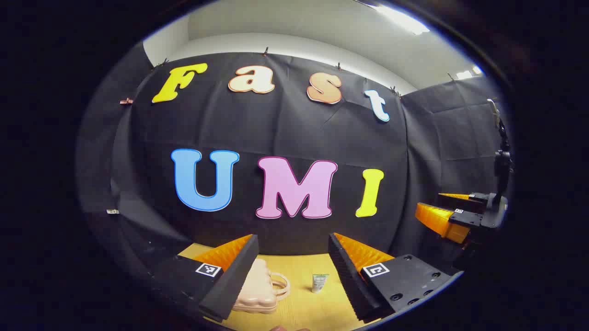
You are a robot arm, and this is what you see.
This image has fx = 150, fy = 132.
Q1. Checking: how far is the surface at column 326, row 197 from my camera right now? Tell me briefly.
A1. 0.67 m or so.

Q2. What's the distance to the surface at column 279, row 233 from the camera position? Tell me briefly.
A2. It's 0.65 m away.

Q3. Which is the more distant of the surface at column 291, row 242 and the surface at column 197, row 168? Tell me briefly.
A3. The surface at column 291, row 242 is deeper.

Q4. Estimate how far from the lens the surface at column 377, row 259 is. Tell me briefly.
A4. Looks like 0.08 m.

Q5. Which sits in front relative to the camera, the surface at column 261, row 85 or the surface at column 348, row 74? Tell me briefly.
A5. Pretty sure it's the surface at column 261, row 85.

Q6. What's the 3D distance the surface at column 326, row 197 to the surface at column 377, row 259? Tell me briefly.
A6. Close to 0.61 m.

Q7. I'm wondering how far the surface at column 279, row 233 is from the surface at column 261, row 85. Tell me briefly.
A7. Approximately 0.84 m.

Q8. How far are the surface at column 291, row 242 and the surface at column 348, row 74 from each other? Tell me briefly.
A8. ~1.22 m

